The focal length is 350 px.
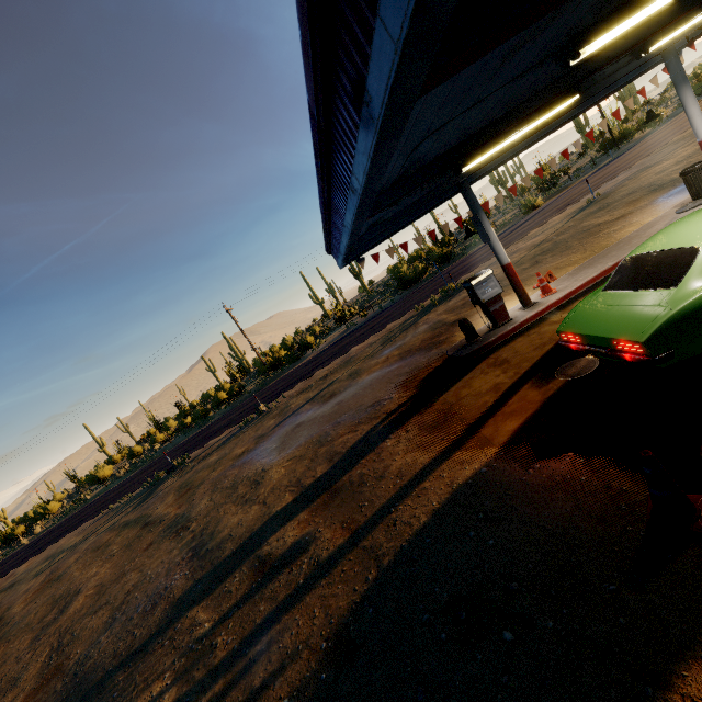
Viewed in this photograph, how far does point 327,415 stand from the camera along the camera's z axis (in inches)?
487

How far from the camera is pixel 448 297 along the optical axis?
58.5 feet

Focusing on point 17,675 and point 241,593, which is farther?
point 17,675

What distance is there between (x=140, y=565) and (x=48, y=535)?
24845mm

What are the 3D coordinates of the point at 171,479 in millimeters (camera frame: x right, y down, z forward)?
(-9301, 6684, 18203)

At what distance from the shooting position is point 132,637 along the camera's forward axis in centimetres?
678

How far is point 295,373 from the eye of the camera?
2586cm

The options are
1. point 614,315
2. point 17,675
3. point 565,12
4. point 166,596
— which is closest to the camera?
point 565,12

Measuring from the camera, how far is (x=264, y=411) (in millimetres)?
19141

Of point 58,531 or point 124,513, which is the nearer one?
point 124,513

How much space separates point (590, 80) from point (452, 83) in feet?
24.9

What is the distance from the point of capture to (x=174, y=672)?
204 inches

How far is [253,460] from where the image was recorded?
41.9 feet

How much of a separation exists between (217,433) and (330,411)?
12531 millimetres

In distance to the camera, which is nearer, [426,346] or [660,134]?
[426,346]

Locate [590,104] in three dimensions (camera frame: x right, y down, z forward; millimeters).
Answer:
(7756, -7969, 11359)

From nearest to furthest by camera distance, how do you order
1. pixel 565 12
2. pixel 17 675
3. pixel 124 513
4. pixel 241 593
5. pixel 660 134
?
pixel 565 12 < pixel 241 593 < pixel 17 675 < pixel 124 513 < pixel 660 134

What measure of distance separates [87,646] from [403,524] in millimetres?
7988

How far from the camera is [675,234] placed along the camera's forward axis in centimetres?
498

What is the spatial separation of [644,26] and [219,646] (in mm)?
11535

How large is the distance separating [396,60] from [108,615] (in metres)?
11.8

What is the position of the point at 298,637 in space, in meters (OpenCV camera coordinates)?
(-0.66, 3.63, 4.44)

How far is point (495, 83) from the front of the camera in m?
3.84
